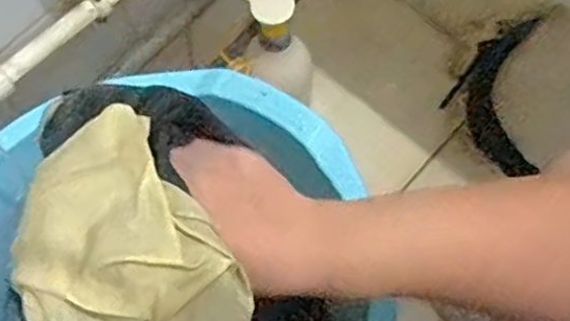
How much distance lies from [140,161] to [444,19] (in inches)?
33.31

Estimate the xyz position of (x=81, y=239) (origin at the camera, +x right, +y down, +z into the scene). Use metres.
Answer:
(-0.075, 0.029, 0.254)

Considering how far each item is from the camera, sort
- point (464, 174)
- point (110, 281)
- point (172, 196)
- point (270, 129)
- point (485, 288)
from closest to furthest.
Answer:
point (110, 281), point (172, 196), point (485, 288), point (270, 129), point (464, 174)

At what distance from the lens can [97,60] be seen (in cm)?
77.3

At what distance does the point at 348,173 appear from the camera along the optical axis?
0.500 metres

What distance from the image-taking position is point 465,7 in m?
1.009

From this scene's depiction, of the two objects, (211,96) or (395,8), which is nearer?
(211,96)

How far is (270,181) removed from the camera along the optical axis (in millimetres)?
386

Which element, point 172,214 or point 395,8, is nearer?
point 172,214

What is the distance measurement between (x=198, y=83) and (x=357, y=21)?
2.041 ft

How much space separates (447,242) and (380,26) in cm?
78.2

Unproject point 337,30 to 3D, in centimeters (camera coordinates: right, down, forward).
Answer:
(8.4, -20.7, 113.2)

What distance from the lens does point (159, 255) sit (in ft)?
0.812

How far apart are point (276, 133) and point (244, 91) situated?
41 mm

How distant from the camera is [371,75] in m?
1.161

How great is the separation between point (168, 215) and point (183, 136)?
0.452 ft

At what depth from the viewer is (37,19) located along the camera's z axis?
63.5cm

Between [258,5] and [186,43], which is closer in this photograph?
[258,5]

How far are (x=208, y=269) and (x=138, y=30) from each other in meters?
0.583

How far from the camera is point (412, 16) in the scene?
106.3 cm

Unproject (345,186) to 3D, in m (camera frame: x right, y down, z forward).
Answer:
(0.043, 0.019, 0.502)

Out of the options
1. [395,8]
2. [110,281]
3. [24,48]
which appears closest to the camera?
[110,281]

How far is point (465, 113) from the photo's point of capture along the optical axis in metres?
0.963
